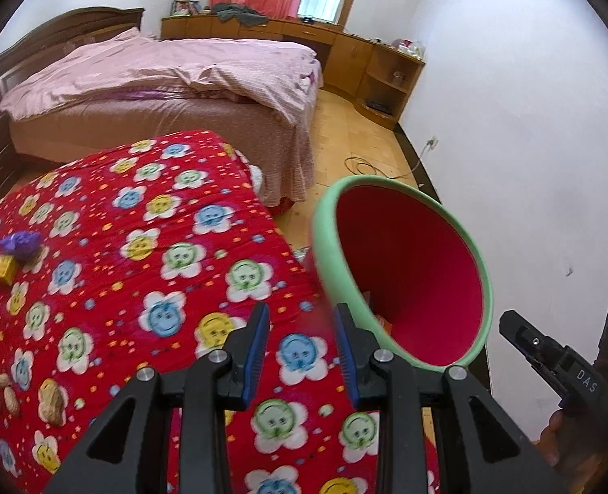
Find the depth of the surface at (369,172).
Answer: 149.6 cm.
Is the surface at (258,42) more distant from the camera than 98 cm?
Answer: Yes.
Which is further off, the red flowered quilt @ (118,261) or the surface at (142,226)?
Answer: The surface at (142,226).
